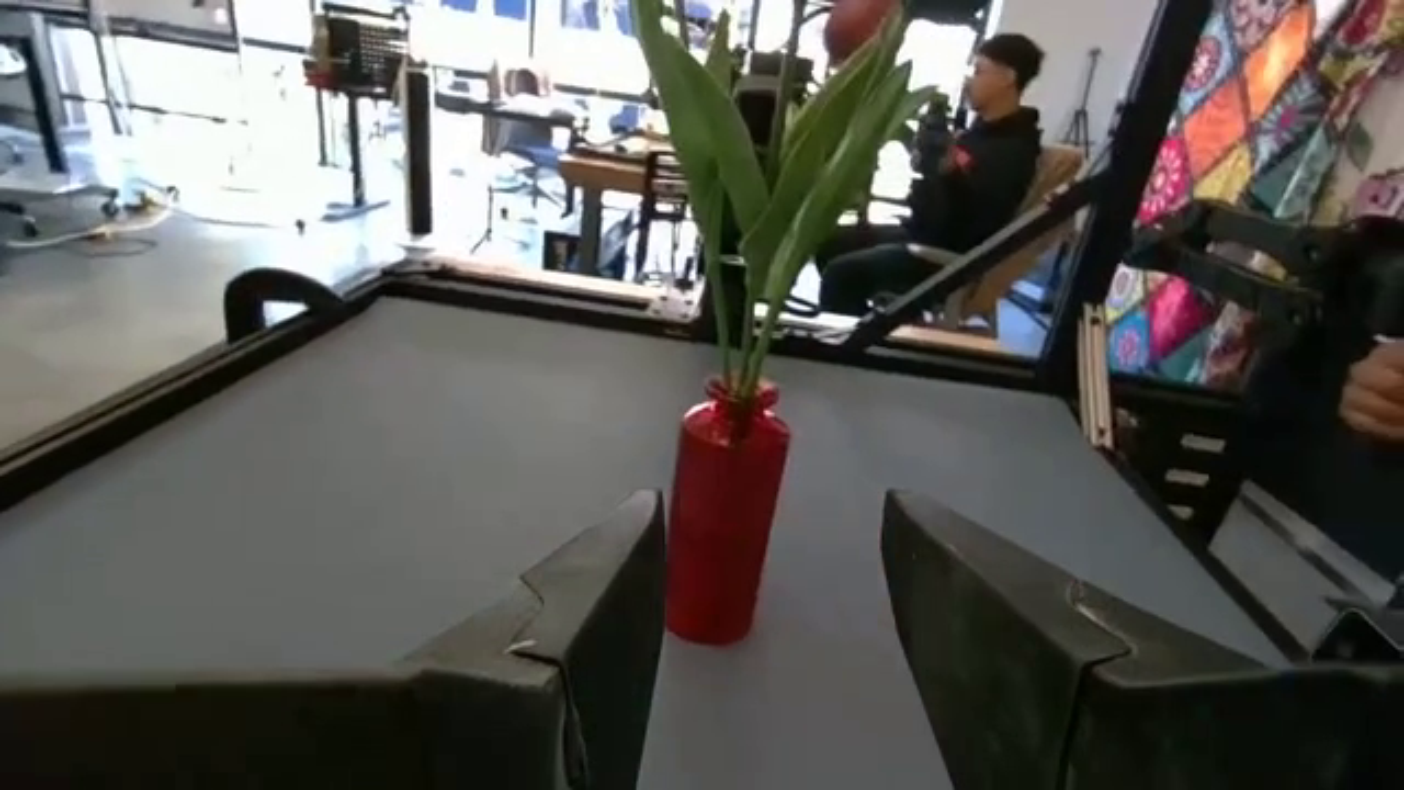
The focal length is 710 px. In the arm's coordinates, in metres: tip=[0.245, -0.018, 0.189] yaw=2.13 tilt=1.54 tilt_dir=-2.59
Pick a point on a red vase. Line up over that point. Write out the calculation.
Red vase: pixel (722, 516)
Where the gripper would land: below the picture
Gap right in the picture ≈ 0.013 m
Gap up in the picture ≈ 0.190 m
Picture right, in the arm's axes = (cos(yaw), sin(yaw)) = (cos(2.13), sin(2.13)) = (-0.531, 0.848)
Picture up, in the arm's axes = (-sin(yaw), cos(yaw)) = (-0.848, -0.531)
Move = gap right × picture right + gap up × picture up = 0.013 × (-0.531, 0.848) + 0.190 × (-0.848, -0.531) = (-0.168, -0.090) m
Target = tip + move = (0.245, -0.018) + (-0.168, -0.090) = (0.077, -0.108) m
Distance to move = √((-0.168)² + (-0.090)²) = 0.191 m
Already lined up (within 0.02 m)? 0.191 ≥ 0.02, so no
